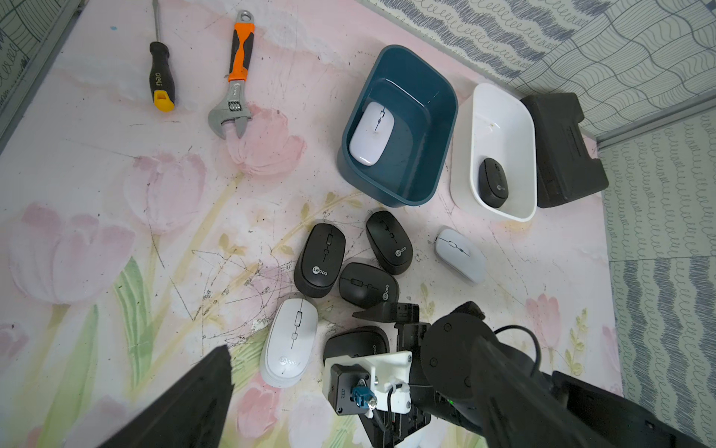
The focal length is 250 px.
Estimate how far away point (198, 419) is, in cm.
8.0
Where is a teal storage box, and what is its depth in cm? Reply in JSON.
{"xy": [404, 83], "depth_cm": 46.9}
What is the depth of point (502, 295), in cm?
48.6
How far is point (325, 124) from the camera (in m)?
0.41
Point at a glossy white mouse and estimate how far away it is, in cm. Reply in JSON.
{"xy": [456, 249], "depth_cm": 43.5}
